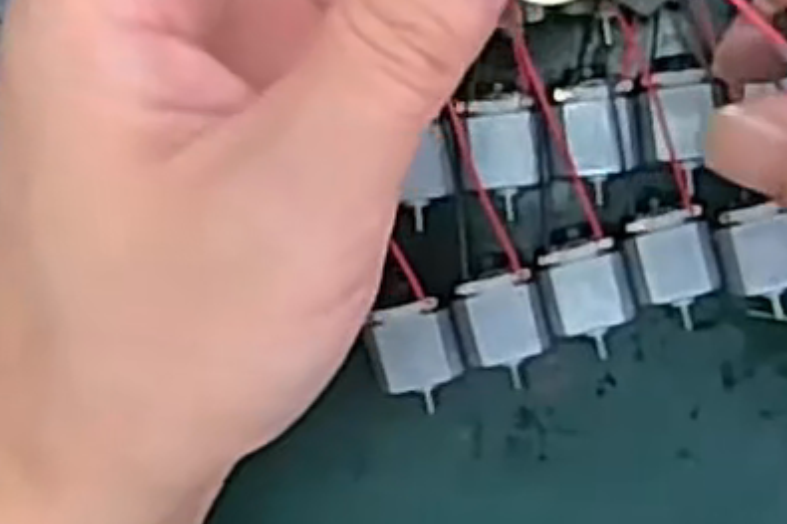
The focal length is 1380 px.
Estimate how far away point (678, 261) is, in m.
0.30
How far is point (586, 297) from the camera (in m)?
0.30
